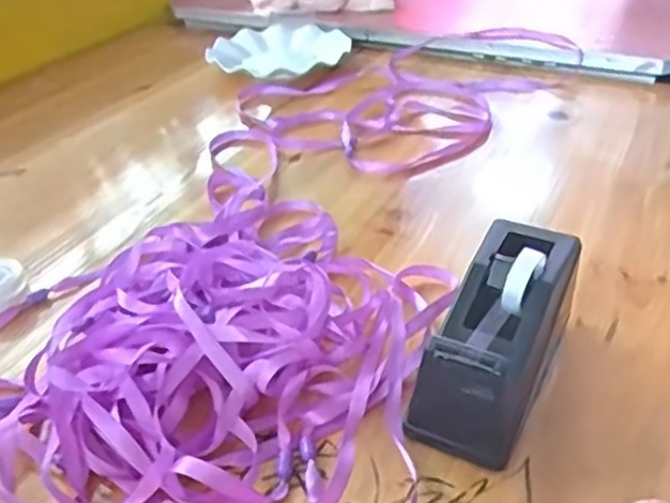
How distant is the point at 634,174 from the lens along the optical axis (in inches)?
25.82

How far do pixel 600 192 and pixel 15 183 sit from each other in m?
0.550

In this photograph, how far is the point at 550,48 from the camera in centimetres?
88.9

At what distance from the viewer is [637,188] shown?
2.085ft

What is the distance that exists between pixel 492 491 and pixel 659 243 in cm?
29.0

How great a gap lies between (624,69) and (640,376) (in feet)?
1.740

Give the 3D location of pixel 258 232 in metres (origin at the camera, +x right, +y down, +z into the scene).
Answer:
(-0.063, -0.015, 0.581)

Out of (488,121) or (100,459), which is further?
(488,121)

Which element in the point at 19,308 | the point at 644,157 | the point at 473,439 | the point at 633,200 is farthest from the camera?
the point at 644,157

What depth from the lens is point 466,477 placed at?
1.245ft

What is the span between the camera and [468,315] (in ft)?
1.335

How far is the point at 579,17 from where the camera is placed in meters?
1.176

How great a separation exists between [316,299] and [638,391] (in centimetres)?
20.5

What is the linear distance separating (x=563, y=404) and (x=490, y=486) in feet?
0.261

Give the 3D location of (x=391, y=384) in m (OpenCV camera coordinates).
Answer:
(0.034, 0.080, 0.427)

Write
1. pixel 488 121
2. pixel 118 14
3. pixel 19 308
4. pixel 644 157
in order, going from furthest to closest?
pixel 118 14 → pixel 488 121 → pixel 644 157 → pixel 19 308

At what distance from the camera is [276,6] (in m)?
1.046

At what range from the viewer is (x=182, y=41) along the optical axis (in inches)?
41.76

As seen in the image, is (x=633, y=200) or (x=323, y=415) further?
(x=633, y=200)

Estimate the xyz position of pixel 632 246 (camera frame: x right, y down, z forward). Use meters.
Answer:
(0.234, -0.004, 0.558)

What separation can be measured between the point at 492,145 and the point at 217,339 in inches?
16.09

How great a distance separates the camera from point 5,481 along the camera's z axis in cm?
38.1

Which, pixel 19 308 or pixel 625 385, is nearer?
pixel 625 385
